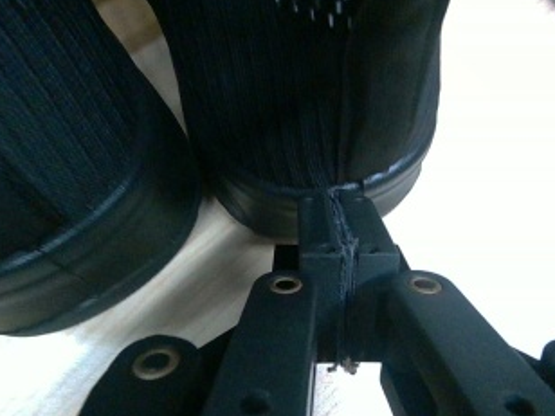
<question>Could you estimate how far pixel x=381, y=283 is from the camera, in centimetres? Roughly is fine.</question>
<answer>8 centimetres from the camera.</answer>
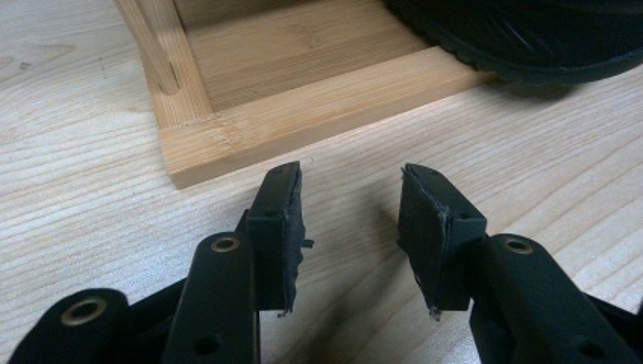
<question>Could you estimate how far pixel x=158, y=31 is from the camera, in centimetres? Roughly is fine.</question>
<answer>14 centimetres from the camera.</answer>
